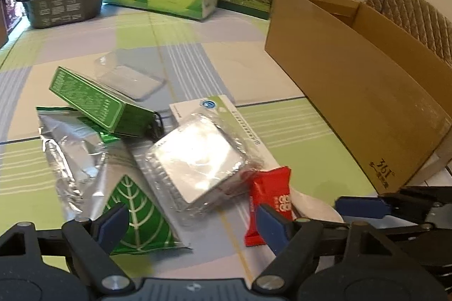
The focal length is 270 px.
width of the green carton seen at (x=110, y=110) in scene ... 3cm
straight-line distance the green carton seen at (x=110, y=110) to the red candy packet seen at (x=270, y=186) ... 15cm
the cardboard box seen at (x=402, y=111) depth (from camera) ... 20cm
